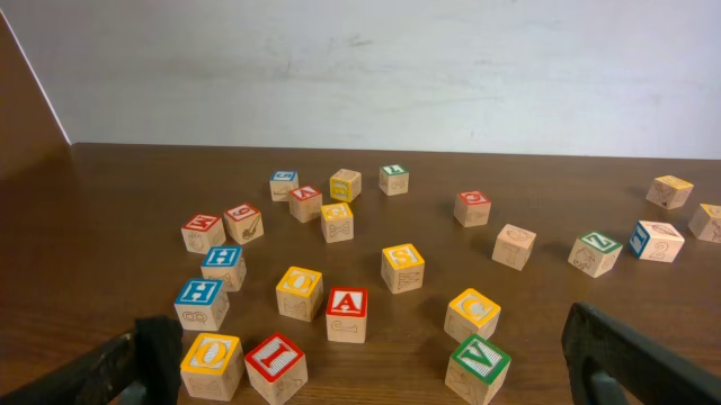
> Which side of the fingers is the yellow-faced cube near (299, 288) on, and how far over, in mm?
left 50 millimetres
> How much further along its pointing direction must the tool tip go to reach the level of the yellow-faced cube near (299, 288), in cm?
17 centimetres
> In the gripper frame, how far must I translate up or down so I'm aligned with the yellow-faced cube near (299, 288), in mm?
down 123 millimetres
